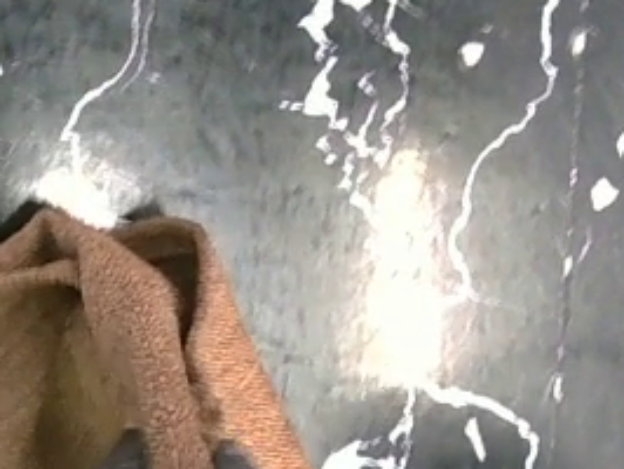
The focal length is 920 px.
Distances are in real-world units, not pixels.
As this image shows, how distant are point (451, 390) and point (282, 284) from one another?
5.1cm

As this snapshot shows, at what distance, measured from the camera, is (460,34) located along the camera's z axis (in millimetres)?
207

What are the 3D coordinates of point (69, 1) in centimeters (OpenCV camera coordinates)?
(-4.6, -4.4, 17.3)

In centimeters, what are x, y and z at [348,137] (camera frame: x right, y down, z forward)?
(0.7, -2.0, 19.9)

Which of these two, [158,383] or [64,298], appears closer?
[158,383]

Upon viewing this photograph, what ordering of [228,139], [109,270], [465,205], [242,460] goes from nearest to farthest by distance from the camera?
[242,460] < [109,270] < [228,139] < [465,205]

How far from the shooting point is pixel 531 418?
8.95 inches

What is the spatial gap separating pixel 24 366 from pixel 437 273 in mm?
95

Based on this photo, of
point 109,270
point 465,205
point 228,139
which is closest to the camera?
point 109,270

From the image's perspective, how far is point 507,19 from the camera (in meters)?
0.21

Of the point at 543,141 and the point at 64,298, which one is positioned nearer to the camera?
the point at 64,298

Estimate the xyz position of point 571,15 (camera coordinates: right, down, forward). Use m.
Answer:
(0.057, -0.048, 0.218)

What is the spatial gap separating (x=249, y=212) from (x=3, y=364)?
59 mm

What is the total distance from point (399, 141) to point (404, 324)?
4.1cm

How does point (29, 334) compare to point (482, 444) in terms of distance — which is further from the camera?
point (482, 444)

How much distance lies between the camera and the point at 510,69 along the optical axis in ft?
0.70

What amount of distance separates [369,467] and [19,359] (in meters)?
0.09

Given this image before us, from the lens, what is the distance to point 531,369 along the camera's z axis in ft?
0.74

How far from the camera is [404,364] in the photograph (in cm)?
21.1

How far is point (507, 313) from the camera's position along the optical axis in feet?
0.72

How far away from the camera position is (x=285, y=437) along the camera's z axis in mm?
173

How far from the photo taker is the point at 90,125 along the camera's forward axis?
177 mm

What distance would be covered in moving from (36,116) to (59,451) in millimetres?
65
